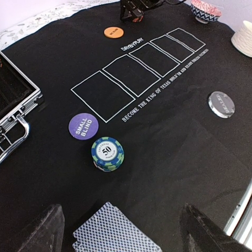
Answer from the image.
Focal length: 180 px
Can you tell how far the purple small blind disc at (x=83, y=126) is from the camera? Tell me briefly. Depth: 27.2 cm.
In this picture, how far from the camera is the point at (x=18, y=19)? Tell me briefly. Approximately 41.5 cm.
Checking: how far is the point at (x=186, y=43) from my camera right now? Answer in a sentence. It's 42.4 cm away.
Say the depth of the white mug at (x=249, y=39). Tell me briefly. Maybe 40.9 cm.
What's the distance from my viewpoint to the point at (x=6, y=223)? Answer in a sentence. The depth is 18.7 cm.
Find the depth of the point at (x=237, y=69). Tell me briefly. Depth: 40.1 cm.
